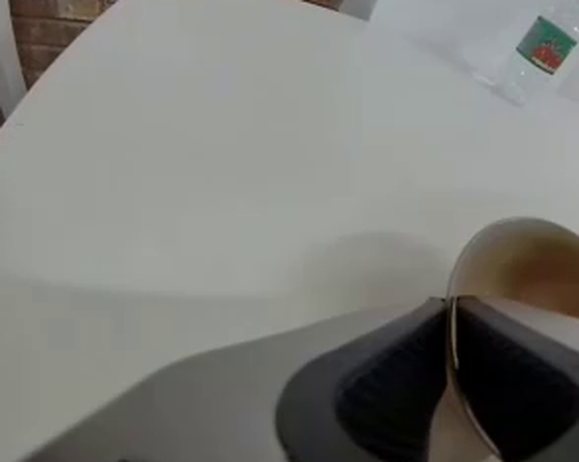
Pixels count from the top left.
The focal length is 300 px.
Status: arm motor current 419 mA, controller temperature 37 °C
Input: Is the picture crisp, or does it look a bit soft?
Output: The picture looks soft and somewhat blurry, especially around the dark gripper tips.
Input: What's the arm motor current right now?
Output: The arm motor current is 419 mA.
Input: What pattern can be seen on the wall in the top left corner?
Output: Brickwork with mortar lines
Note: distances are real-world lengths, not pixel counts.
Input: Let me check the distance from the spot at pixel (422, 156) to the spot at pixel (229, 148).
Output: ~12.6 cm
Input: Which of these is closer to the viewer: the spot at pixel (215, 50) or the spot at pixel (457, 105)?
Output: the spot at pixel (215, 50)
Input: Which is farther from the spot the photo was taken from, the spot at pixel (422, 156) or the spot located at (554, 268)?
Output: the spot at pixel (422, 156)
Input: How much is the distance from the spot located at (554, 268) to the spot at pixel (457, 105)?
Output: ~19.9 cm
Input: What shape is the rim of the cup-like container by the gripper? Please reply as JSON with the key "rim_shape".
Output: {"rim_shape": "round"}
